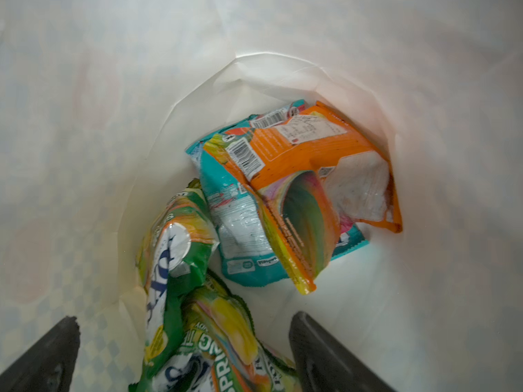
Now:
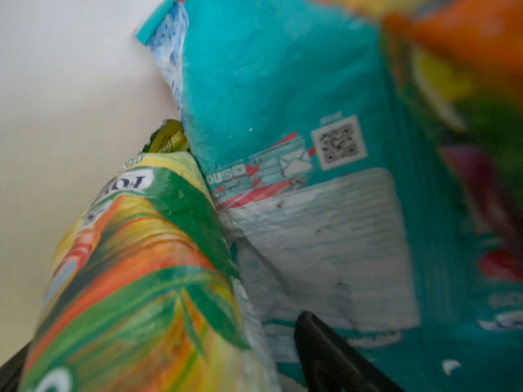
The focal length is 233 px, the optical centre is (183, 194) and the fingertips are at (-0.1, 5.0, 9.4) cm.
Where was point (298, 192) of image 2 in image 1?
[234, 201]
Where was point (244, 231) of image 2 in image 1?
[219, 215]
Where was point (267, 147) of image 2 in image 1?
[225, 187]
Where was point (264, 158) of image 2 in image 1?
[224, 190]
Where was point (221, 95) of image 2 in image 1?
[212, 174]
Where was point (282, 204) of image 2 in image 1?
[230, 205]
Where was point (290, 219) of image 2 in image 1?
[232, 210]
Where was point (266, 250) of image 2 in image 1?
[225, 222]
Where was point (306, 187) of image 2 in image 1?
[236, 200]
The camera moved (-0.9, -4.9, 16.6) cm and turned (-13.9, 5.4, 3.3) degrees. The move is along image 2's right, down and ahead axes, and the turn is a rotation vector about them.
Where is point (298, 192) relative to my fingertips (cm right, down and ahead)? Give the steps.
In image 1: (234, 201)
Lens distortion: small
Corrected for the turn = (234, 201) rotated by (13.9, -5.4, -3.3) degrees = (211, 142)
Shift in x = 211 - 298 = -87 px
Pixels from centre = 211 - 183 = 28 px
Depth = (focal length × move right - pixels from centre × move ahead) / shift = (233 × (-0.9) - 28 × 16.6) / (-87) = (-209.7 - 464.8) / (-87) = -674.5 / (-87) = 7.8 cm
Right of the camera = (x - centre x) × depth / focal length = (298 - 183) × 7.8 / 233 = 3.8 cm
Down from the camera = (y - centre y) × depth / focal length = (192 - 194) × 7.8 / 233 = -0.1 cm
From the fingertips = (right, down, depth) - fingertips = (3.8, -0.1, 7.8) - (-0.1, 5.0, 9.4) = (3.9, -5.1, -1.6) cm
Between the fingers? no
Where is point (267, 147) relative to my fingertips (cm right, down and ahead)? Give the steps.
In image 1: (225, 187)
Lens distortion: small
Corrected for the turn = (225, 187) rotated by (13.9, -5.4, -3.3) degrees = (202, 127)
Shift in x = 202 - 267 = -65 px
Pixels from centre = 202 - 183 = 19 px
Depth = (focal length × move right - pixels from centre × move ahead) / shift = (233 × (-0.9) - 19 × 16.6) / (-65) = (-209.7 - 315.4) / (-65) = -525.1 / (-65) = 8.1 cm
Right of the camera = (x - centre x) × depth / focal length = (267 - 183) × 8.1 / 233 = 2.9 cm
Down from the camera = (y - centre y) × depth / focal length = (147 - 194) × 8.1 / 233 = -1.6 cm
From the fingertips = (right, down, depth) - fingertips = (2.9, -1.6, 8.1) - (-0.1, 5.0, 9.4) = (3.0, -6.6, -1.3) cm
Between the fingers? no
